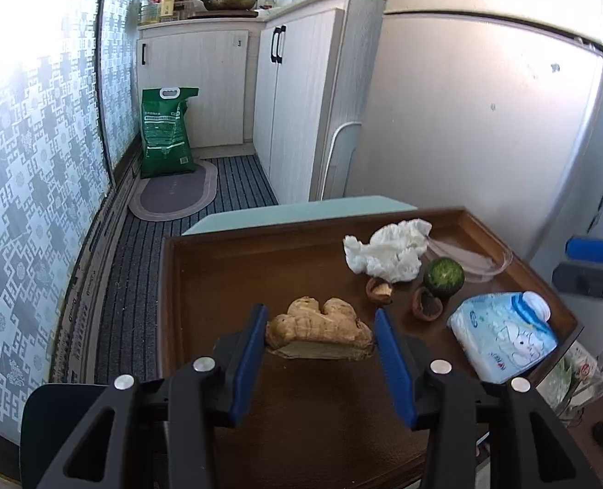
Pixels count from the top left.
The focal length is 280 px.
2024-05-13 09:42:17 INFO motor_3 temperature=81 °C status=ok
Tell me which of the green sack @ (165, 138) and the crumpled white tissue @ (388, 250) is more distant from the lens.
The green sack
By what amount is the blue-white tissue pack @ (503, 335) deeper than the spot at pixel (246, 463)? [cm]
Roughly 4.1 centimeters
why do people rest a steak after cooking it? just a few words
so it keeps its juices
Report the depth value at the brown tray @ (213, 285). [cm]
Roughly 17.1 centimeters
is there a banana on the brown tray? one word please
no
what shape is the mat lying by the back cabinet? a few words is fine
oval, with rounded ends
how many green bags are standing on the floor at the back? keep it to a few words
just one
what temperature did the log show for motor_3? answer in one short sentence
motor_3 was at 81 °c.
